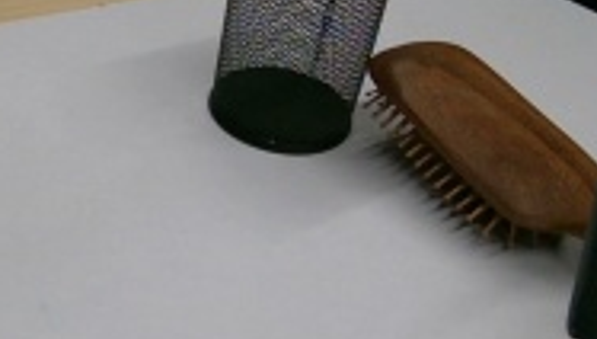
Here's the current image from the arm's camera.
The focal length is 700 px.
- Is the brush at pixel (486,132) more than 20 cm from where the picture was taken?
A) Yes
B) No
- A
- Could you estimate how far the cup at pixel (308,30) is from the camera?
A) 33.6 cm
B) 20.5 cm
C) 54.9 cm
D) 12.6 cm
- A
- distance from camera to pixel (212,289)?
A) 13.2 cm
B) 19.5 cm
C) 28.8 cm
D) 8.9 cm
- C
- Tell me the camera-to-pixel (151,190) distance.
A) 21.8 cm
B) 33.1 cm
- B
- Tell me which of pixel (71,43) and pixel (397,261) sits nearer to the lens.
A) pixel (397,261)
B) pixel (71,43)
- A
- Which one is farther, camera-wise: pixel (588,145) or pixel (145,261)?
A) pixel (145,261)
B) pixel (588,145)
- B
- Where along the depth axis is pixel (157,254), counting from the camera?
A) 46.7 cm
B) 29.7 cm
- B
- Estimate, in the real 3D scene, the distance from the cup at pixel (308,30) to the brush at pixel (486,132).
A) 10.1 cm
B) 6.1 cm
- A
